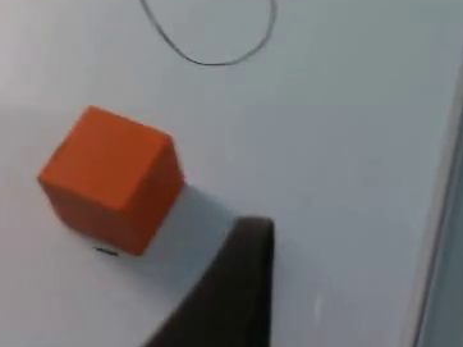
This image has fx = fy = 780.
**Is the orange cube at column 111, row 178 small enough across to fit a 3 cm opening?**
No

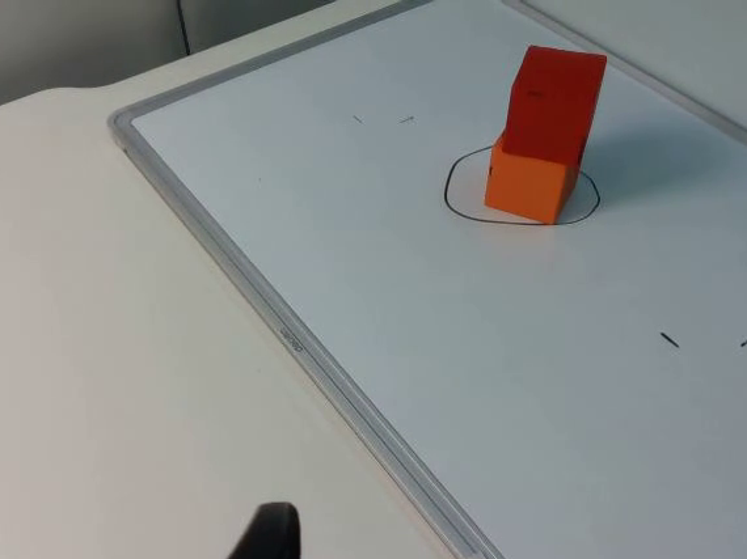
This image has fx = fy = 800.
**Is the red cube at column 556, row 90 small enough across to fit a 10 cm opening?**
Yes

